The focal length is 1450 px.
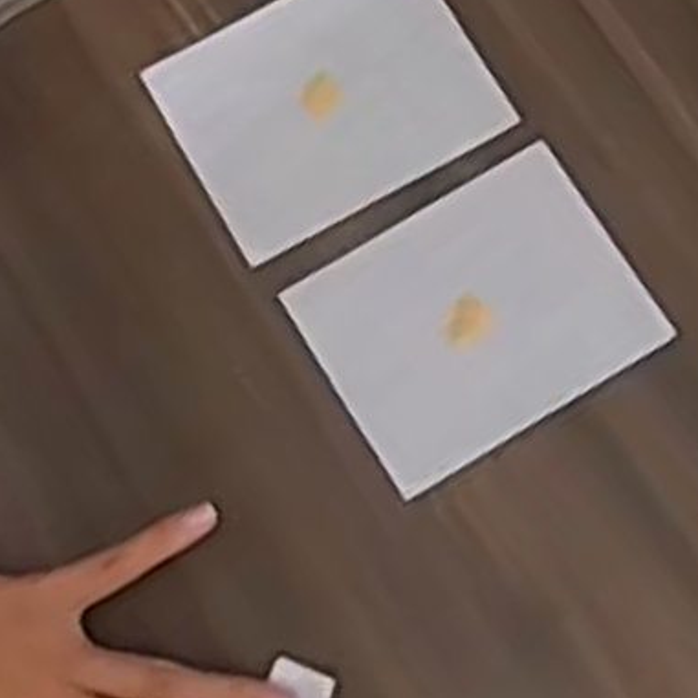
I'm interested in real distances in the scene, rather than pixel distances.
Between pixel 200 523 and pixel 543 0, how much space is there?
0.231 metres

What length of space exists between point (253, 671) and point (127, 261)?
14.7 centimetres

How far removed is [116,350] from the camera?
1.673ft

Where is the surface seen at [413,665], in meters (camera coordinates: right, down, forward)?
(0.021, 0.105, 0.495)

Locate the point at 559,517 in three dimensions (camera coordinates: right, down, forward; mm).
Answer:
(71, 56, 504)

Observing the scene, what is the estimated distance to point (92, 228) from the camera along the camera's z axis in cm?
51.2

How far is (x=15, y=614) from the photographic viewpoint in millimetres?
454

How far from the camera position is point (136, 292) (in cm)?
51.1

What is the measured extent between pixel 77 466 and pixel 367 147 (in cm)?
15.3

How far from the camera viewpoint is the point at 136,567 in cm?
47.2

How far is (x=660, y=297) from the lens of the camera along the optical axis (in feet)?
1.705

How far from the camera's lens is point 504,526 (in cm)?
50.3

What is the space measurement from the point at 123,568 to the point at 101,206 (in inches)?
5.08

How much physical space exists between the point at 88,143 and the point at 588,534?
0.220m

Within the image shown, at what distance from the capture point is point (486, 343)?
0.514 metres

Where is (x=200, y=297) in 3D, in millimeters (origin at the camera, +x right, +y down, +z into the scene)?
(-53, -18, 512)

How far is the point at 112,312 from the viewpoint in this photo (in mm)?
510

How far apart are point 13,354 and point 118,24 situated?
0.126 metres
